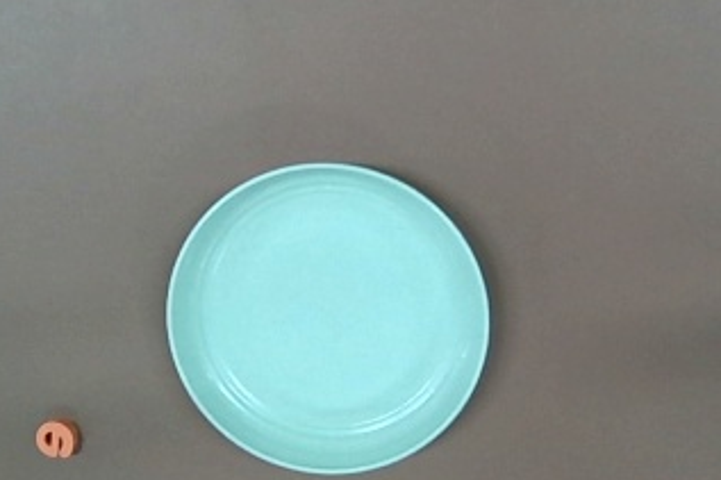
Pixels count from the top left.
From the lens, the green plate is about fifty-six centimetres away.
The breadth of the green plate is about twenty centimetres.
